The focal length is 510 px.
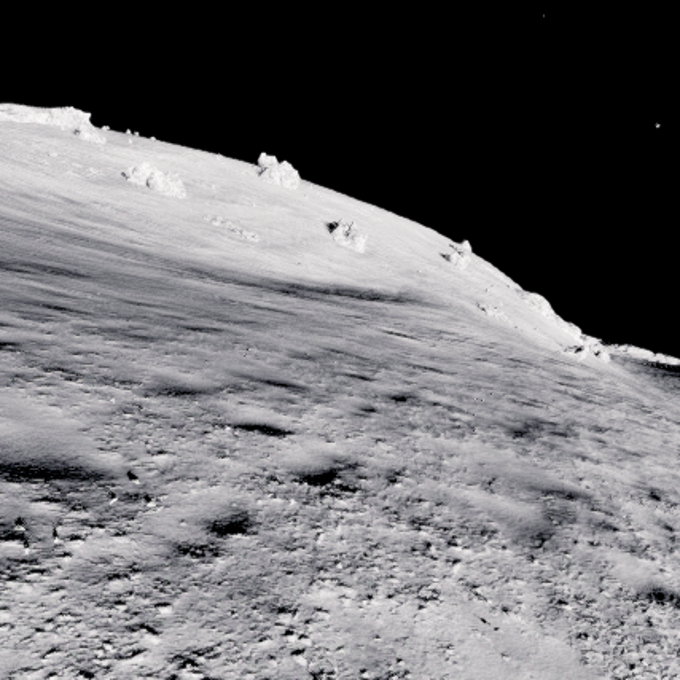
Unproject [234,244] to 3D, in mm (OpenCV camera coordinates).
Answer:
(-10290, -9376, 50361)

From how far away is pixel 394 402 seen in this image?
842cm

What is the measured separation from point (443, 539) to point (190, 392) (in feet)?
11.0

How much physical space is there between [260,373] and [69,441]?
3823 mm

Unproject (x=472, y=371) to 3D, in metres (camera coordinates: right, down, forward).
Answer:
(3.75, 0.91, 14.37)

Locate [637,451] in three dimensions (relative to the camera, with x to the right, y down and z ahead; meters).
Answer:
(6.27, 2.35, 10.62)

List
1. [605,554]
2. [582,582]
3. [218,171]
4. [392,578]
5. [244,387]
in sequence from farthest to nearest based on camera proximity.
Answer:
1. [218,171]
2. [244,387]
3. [605,554]
4. [582,582]
5. [392,578]

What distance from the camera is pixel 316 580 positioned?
3.26 metres

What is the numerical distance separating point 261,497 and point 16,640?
202 centimetres

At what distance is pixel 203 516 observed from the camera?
3593mm

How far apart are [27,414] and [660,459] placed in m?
11.4

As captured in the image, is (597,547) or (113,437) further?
(597,547)

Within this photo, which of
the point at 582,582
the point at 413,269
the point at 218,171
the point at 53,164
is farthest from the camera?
the point at 218,171

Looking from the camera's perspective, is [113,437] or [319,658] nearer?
[319,658]

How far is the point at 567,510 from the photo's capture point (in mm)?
5865

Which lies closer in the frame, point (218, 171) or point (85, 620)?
point (85, 620)

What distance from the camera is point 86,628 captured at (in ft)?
7.90

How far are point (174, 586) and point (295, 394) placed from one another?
14.5 feet

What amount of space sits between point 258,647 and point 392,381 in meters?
7.58

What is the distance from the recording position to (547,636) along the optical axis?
3416 mm

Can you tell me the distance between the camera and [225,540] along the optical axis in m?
3.39

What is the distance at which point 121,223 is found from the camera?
42.4 metres

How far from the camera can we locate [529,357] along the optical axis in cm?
2266
